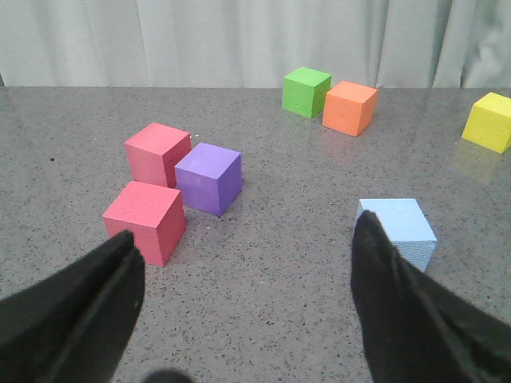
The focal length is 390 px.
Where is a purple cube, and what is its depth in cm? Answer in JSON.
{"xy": [208, 175], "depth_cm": 45.3}
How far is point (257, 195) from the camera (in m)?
0.516
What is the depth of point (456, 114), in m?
0.683
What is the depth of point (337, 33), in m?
0.713
